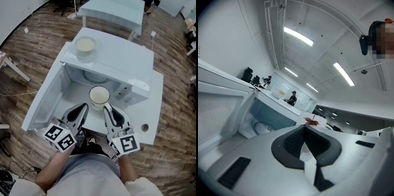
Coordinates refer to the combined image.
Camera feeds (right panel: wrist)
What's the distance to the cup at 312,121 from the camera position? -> Maybe 0.4ft.
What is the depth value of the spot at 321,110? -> Its depth is about 18.3ft.
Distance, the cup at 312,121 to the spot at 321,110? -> About 20.2ft.
